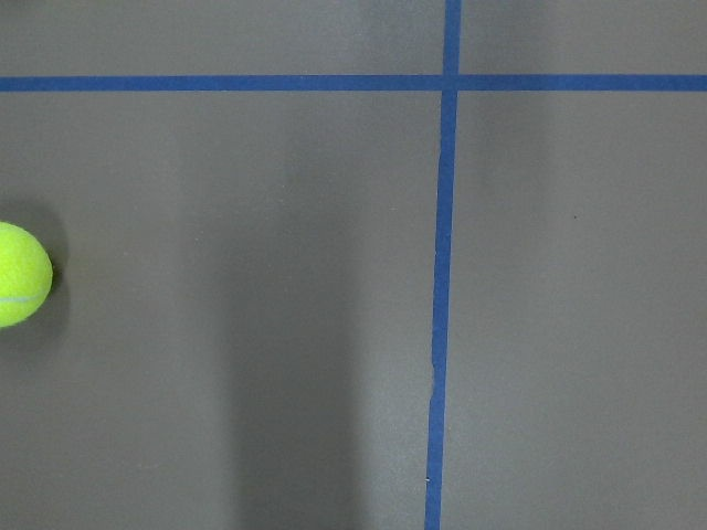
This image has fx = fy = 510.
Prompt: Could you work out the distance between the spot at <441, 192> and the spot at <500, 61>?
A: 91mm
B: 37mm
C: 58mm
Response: A: 91mm

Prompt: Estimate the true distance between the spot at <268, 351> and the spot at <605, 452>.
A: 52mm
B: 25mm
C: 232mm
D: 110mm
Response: C: 232mm

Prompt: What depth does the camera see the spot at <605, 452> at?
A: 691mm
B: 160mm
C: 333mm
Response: C: 333mm

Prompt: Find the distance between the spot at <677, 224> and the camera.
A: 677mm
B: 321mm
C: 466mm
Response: B: 321mm

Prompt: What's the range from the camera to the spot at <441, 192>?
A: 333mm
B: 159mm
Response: A: 333mm

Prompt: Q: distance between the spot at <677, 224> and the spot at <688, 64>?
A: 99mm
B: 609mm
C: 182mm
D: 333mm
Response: A: 99mm

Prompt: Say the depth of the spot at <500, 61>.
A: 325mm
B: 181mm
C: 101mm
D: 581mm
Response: A: 325mm

